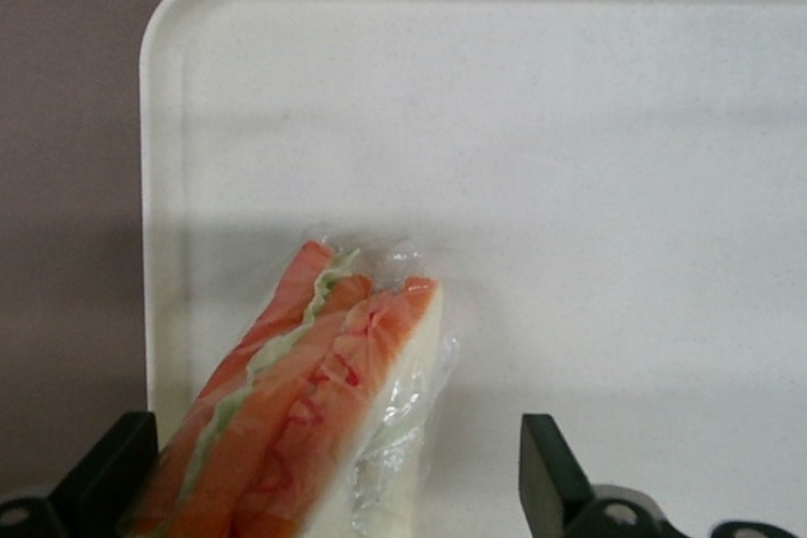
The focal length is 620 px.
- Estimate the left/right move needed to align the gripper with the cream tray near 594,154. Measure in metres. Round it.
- Looks like 0.08 metres to the right.
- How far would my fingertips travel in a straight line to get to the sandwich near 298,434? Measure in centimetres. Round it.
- Approximately 3 centimetres.
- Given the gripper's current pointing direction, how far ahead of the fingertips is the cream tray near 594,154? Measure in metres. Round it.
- The cream tray near 594,154: 0.06 metres.
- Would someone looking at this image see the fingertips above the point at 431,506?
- Yes.
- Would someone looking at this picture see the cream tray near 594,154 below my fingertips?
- No.
